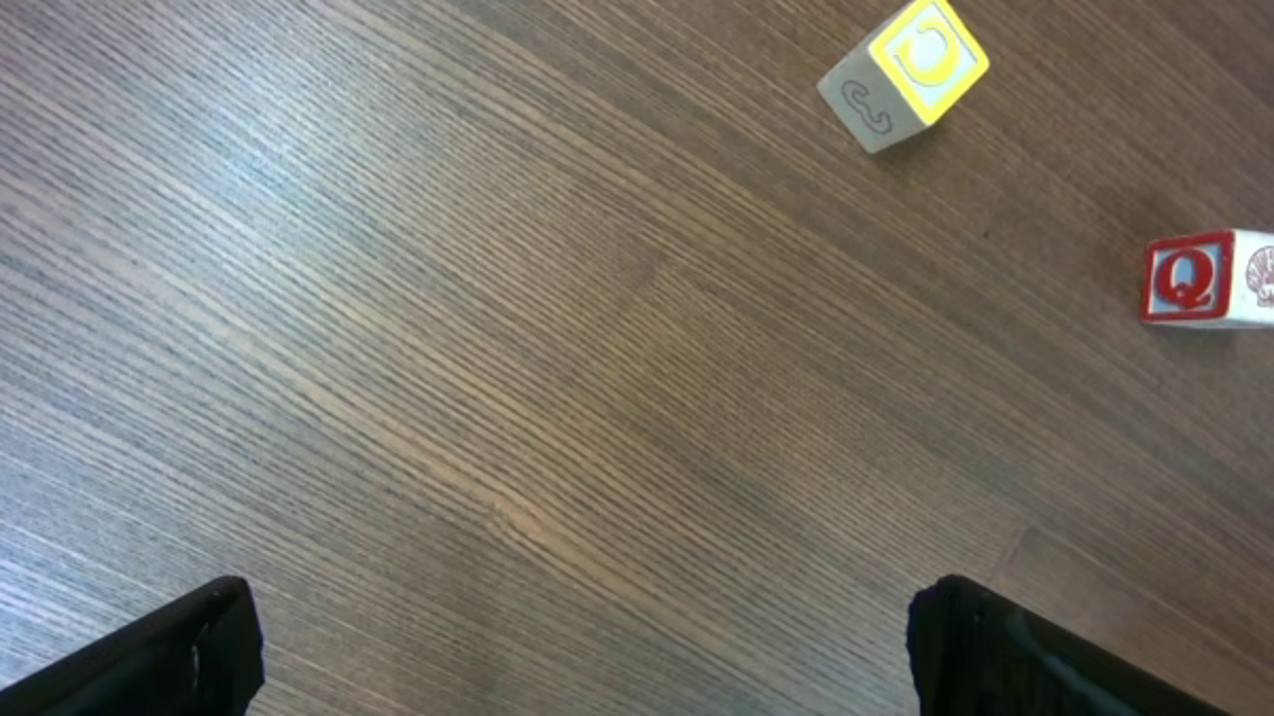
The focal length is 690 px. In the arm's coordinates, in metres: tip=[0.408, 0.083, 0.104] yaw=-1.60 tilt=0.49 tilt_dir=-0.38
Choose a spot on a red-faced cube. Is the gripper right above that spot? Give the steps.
Red-faced cube: pixel (1211, 270)
Where the gripper would land: (526, 480)
Offset right in the image ~ 0.225 m
Offset up in the image ~ 0.071 m
Image right, in the arm's axes = (cos(yaw), sin(yaw)) = (cos(-1.60), sin(-1.60)) = (-0.029, -1.000)
Image up, in the arm's axes = (-sin(yaw), cos(yaw)) = (1.000, -0.029)
Move = offset right * image right + offset up * image up = 0.225 * (-0.029, -1.000) + 0.071 * (1.000, -0.029) = (0.064, -0.227) m
New position = tip + move = (0.408, 0.083) + (0.064, -0.227) = (0.472, -0.144) m
Distance to move = sqrt(0.064**2 + (-0.227)**2) = 0.236 m
Lined up (within 0.02 m)? 0.236 >= 0.02, so no
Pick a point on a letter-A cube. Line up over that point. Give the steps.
Letter-A cube: pixel (918, 62)
Where the gripper would land: (526, 480)
Offset right in the image ~ 0.109 m
Offset up in the image ~ 0.125 m
Image right, in the arm's axes = (cos(yaw), sin(yaw)) = (cos(-1.60), sin(-1.60)) = (-0.029, -1.000)
Image up, in the arm's axes = (-sin(yaw), cos(yaw)) = (1.000, -0.029)
Move = offset right * image right + offset up * image up = 0.109 * (-0.029, -1.000) + 0.125 * (1.000, -0.029) = (0.122, -0.113) m
New position = tip + move = (0.408, 0.083) + (0.122, -0.113) = (0.530, -0.030) m
Distance to move = sqrt(0.122**2 + (-0.113)**2) = 0.166 m
Lined up already (within 0.02 m)? 0.166 >= 0.02, so no
